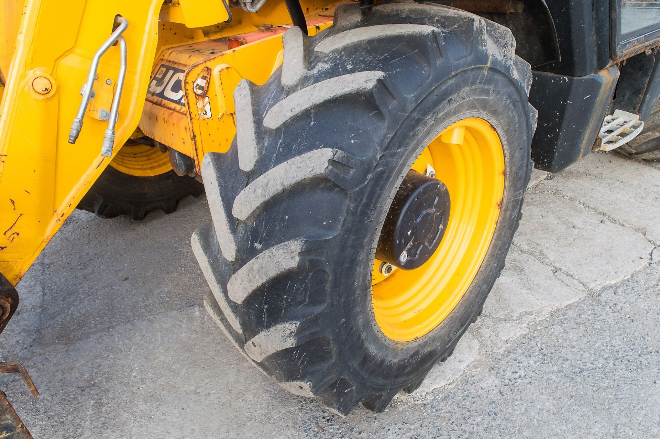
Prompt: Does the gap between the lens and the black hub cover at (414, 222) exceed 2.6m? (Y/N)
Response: N

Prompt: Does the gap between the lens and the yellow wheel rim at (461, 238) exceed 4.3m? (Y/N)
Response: N

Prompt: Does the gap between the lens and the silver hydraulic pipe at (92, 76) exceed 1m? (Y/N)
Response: Y

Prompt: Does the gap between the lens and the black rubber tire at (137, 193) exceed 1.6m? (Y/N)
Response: Y

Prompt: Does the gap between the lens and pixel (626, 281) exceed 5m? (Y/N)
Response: N

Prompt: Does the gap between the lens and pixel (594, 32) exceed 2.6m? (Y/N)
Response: N

